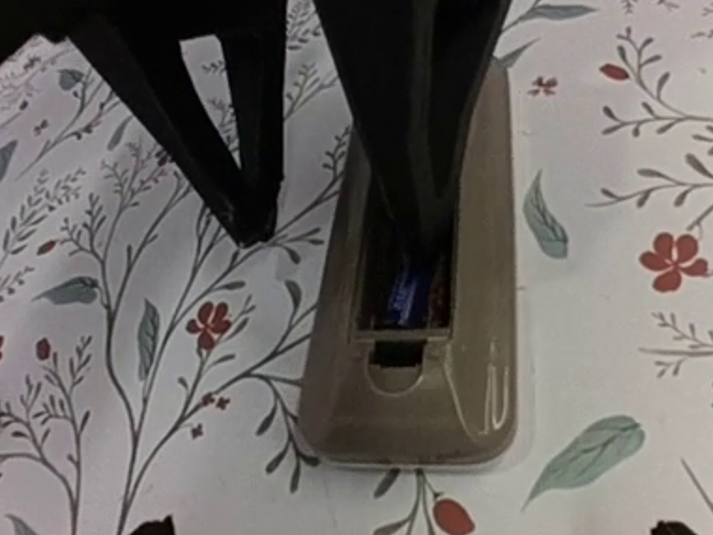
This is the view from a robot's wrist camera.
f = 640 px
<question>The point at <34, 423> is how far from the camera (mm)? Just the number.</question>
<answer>184</answer>
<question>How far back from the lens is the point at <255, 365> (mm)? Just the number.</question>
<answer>173</answer>
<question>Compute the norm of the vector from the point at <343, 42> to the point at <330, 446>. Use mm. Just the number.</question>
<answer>84</answer>
